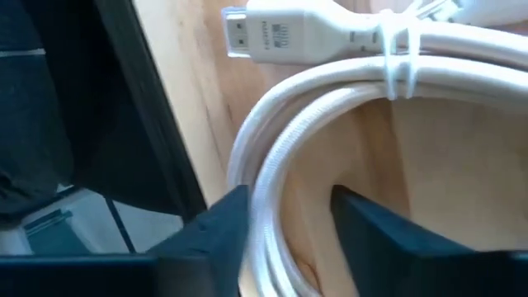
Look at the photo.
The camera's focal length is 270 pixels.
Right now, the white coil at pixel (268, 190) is 23mm from the gripper tips.
